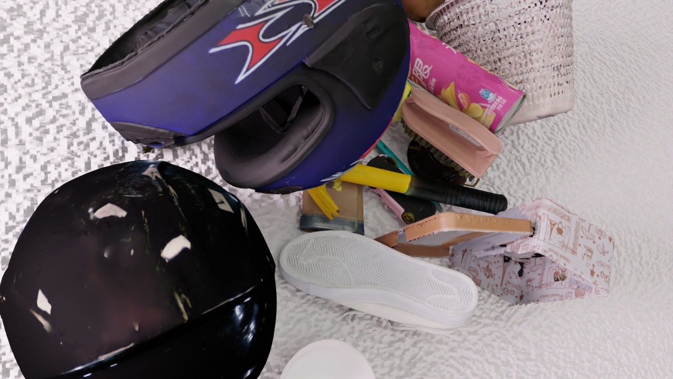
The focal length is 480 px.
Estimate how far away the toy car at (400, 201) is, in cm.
68.4
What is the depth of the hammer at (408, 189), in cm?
65.1
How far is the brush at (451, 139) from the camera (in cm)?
65.3
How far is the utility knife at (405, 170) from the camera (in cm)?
70.8
